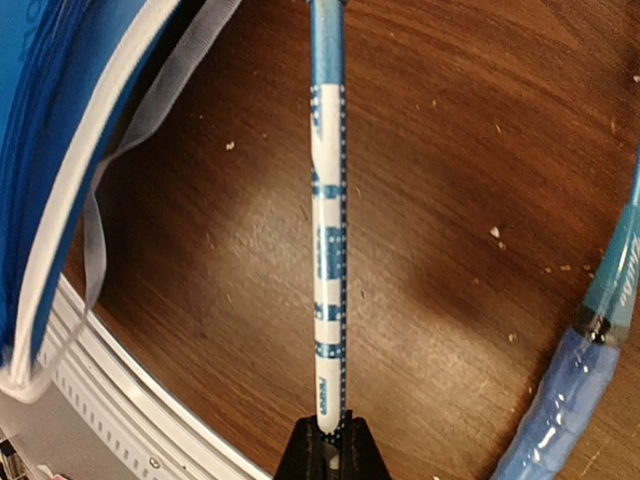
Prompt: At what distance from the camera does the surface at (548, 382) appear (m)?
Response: 0.12 meters

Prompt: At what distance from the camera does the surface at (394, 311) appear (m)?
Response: 0.15 meters

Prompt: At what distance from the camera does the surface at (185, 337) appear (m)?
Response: 0.19 meters

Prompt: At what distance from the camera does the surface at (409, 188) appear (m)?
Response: 0.14 meters

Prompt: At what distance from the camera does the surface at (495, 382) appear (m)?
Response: 0.14 meters

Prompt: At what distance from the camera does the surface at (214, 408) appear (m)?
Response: 0.19 meters

